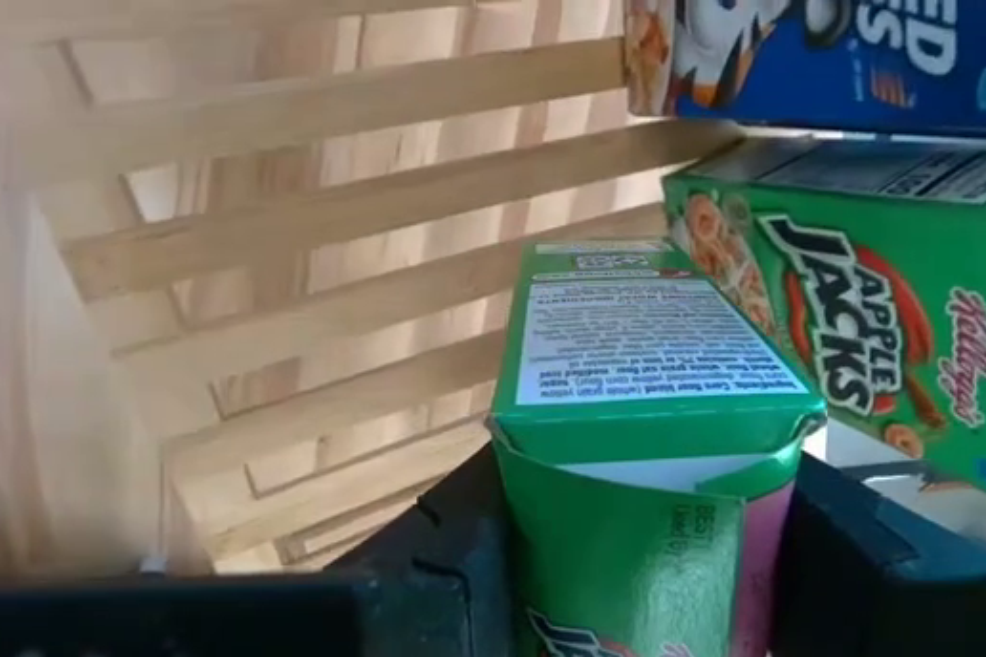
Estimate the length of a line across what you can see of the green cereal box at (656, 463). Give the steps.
Actual span ≈ 3.6 cm
Endpoints: (501, 463), (795, 463)
Apparent span = 795 - 501 = 294 px
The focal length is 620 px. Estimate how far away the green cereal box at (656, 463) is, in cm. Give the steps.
Depth = focal length * actual span / apparent span = 620 * 3.6 / 294 = 7.6 cm
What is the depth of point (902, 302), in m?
0.14
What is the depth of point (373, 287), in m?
0.18
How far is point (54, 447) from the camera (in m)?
0.29
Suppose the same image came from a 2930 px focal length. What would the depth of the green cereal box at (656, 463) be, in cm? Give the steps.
Depth = focal length * actual span / apparent span = 2930 * 3.6 / 294 = 35.9 cm
